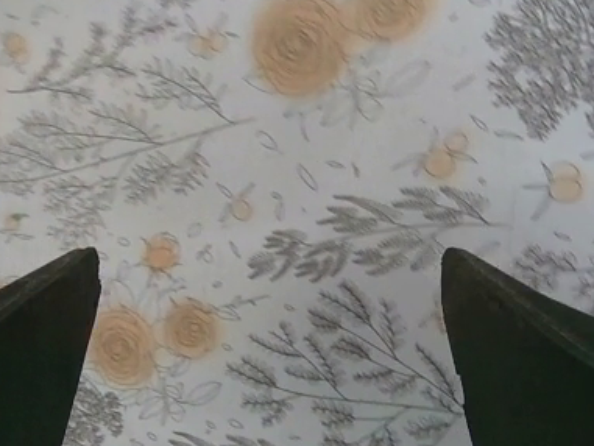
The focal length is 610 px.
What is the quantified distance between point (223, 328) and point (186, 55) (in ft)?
0.419

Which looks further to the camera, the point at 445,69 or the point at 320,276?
the point at 320,276

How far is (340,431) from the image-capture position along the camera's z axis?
0.909 feet

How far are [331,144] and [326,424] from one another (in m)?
0.125

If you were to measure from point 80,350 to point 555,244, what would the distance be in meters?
0.181

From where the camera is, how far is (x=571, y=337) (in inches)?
3.69

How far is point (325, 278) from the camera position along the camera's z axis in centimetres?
27.0

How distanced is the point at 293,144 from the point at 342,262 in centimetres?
5.5

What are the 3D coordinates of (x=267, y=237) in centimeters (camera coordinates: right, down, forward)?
(-1.3, 0.6, 27.6)

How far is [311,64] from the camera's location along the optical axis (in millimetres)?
259

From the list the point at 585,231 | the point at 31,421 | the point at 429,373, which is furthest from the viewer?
the point at 429,373

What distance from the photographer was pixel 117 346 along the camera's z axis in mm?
309

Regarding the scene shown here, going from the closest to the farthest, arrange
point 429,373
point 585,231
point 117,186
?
point 585,231
point 429,373
point 117,186

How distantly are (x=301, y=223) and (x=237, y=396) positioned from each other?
8.9 centimetres

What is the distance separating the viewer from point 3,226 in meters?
0.322

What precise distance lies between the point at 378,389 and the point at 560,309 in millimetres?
171

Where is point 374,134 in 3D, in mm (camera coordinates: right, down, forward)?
(32, -37, 255)

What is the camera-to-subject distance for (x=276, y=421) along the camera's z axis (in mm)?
286

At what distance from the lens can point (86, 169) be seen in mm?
301

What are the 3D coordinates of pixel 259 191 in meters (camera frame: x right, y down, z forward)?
(-0.017, -0.014, 0.274)

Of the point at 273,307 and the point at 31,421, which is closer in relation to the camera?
the point at 31,421

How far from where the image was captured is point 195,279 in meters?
0.290
